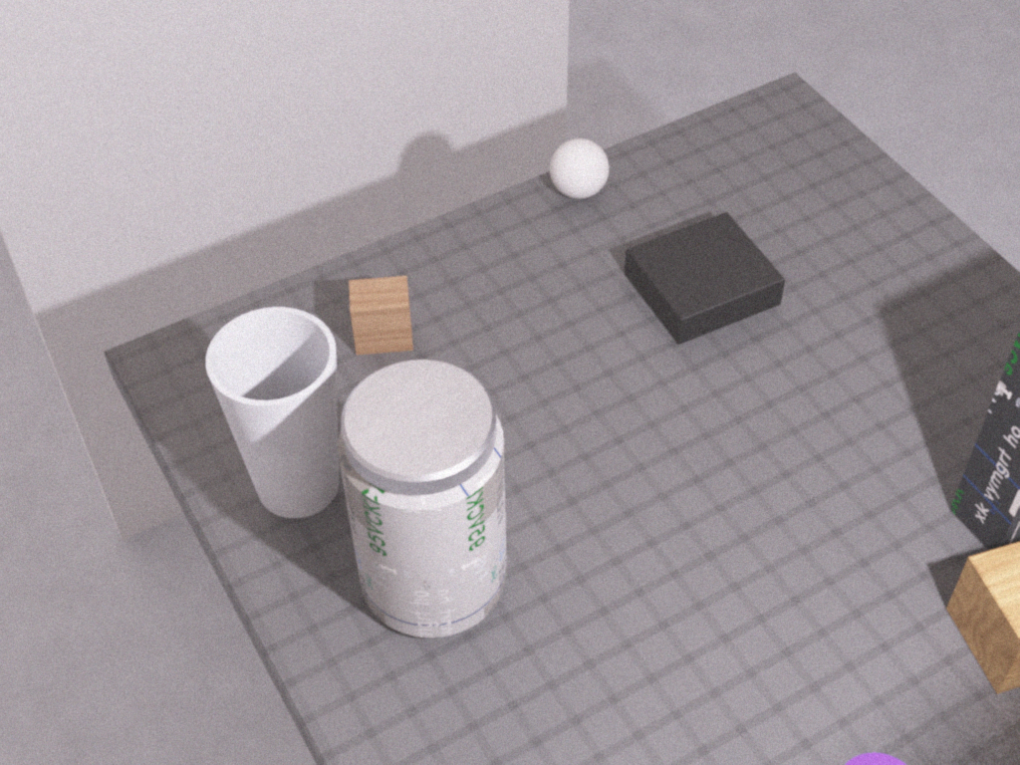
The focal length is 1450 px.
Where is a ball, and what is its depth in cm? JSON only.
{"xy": [579, 168], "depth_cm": 95.7}
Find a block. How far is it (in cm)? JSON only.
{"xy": [381, 315], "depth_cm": 87.4}
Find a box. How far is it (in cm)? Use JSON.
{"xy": [703, 277], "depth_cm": 90.5}
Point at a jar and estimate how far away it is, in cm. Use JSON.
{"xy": [425, 496], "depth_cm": 67.3}
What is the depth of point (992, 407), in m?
0.746
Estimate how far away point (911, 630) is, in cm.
77.1
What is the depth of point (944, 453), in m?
0.846
